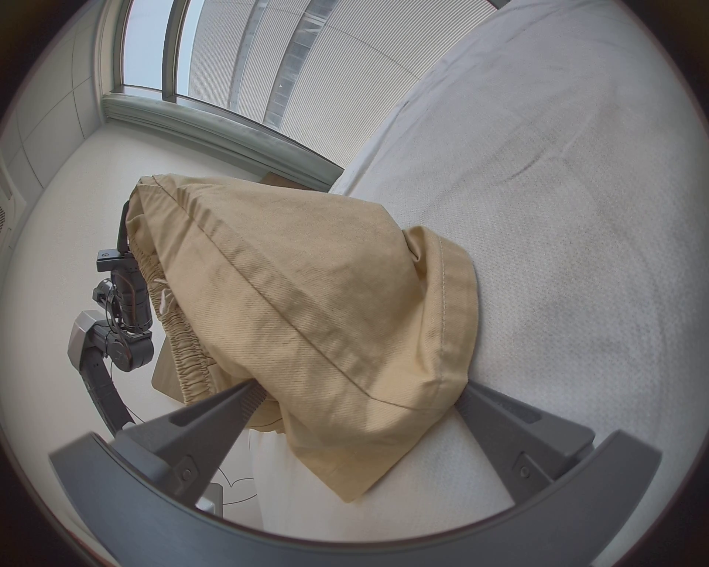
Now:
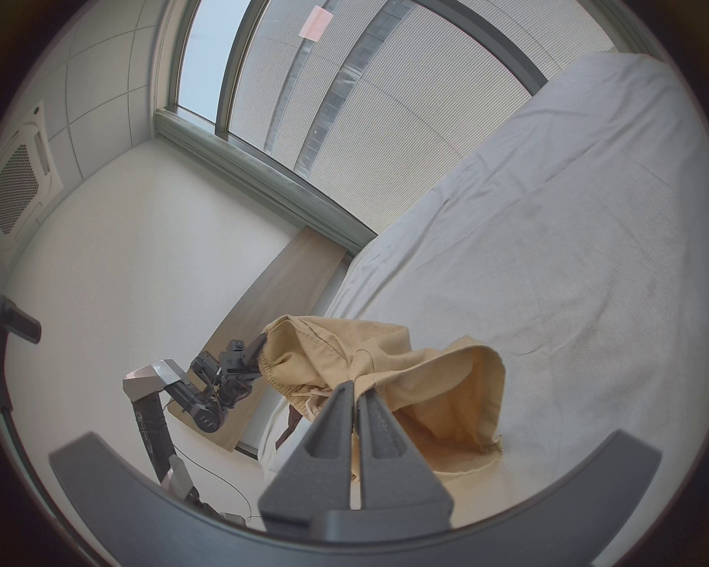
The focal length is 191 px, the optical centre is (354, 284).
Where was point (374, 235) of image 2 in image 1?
[342, 170]
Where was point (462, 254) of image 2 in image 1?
[418, 130]
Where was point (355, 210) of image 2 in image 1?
[319, 146]
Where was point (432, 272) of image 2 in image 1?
[386, 164]
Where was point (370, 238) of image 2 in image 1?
[338, 174]
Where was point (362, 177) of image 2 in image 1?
[321, 108]
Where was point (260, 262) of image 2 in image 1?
hidden
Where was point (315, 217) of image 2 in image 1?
[276, 160]
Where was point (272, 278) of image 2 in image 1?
hidden
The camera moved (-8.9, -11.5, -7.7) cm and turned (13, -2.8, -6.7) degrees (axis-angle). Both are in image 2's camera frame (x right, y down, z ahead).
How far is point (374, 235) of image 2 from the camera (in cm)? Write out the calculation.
Match in image 1: (342, 170)
Lens distortion: too large to triangulate
Depth ≈ 136.2 cm
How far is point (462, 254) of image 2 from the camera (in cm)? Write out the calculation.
Match in image 1: (418, 130)
Lens distortion: too large to triangulate
Depth ≈ 38.2 cm
